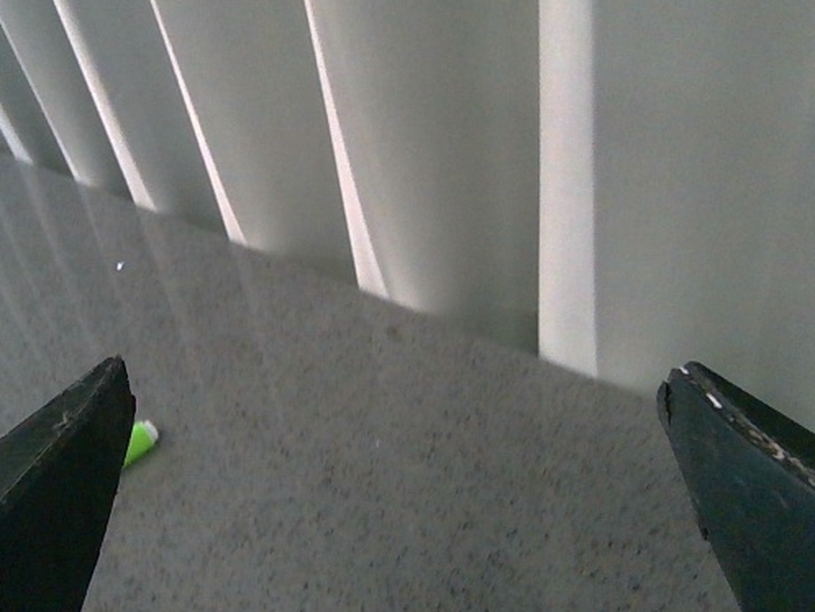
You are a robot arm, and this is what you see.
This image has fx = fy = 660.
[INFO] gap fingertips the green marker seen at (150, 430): 0.31m
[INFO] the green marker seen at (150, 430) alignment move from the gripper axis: 0.11m left, 0.22m down
